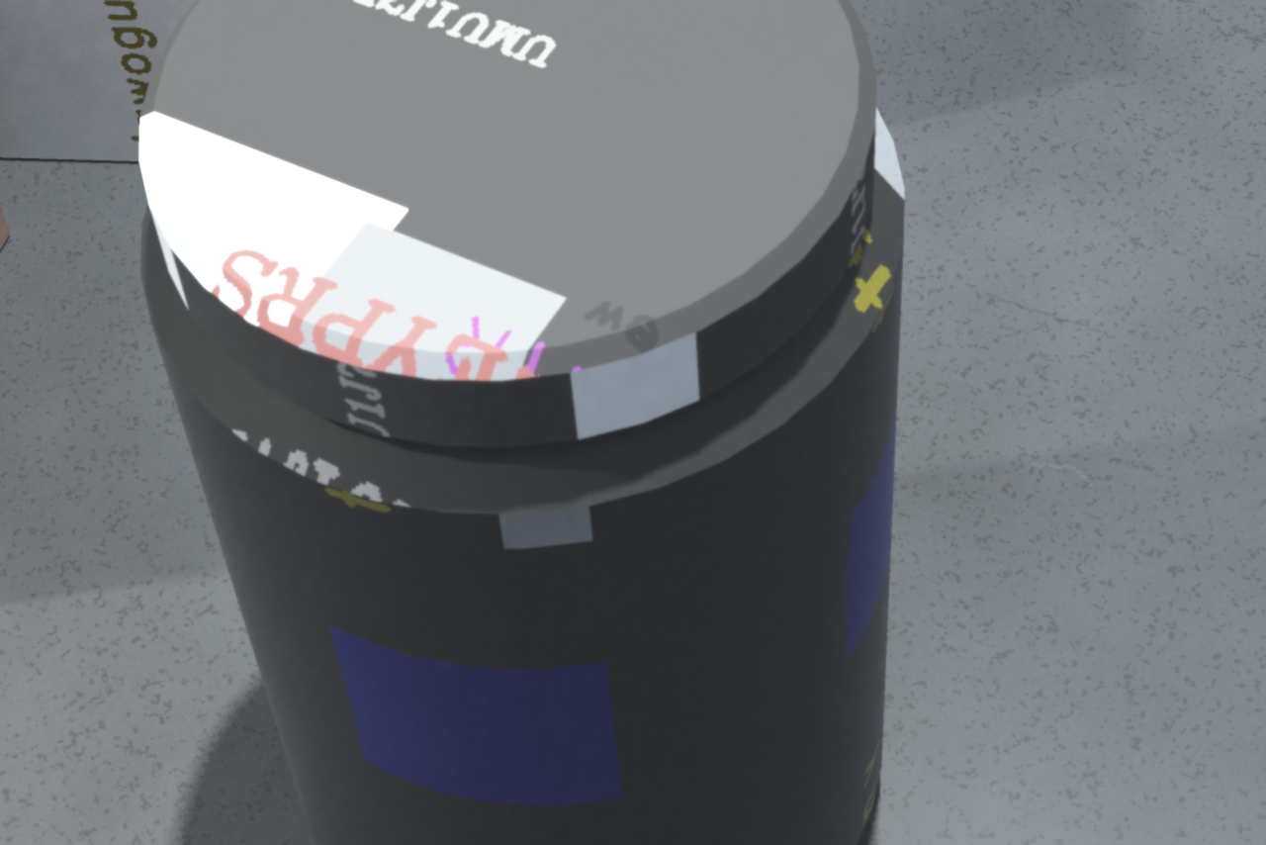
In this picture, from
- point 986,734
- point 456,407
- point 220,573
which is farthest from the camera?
point 220,573

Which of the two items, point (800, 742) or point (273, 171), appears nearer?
point (273, 171)

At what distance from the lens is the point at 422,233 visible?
0.878 ft

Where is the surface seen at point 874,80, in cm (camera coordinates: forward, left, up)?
(28.1, -2.7, 3.8)

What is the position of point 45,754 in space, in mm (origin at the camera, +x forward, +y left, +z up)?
(399, 92, -52)

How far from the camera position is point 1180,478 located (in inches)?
16.53

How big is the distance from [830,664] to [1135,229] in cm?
16.1

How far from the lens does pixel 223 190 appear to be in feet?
0.897

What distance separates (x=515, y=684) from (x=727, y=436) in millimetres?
44

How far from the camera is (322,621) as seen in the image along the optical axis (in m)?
0.299

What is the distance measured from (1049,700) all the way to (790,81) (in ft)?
0.489

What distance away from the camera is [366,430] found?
0.268 metres

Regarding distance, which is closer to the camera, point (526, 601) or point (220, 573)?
point (526, 601)

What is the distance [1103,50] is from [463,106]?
234mm

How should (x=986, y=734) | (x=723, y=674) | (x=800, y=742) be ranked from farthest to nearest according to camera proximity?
(x=986, y=734)
(x=800, y=742)
(x=723, y=674)

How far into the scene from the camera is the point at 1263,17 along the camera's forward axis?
48.7cm

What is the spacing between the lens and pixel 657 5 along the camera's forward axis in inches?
11.33

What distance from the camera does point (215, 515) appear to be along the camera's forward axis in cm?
31.1

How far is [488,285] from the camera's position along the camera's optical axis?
10.34 inches

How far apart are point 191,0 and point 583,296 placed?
8.14 inches

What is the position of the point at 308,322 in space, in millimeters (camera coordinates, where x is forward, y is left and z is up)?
(261, 33, 10)

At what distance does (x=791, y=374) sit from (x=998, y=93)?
217mm
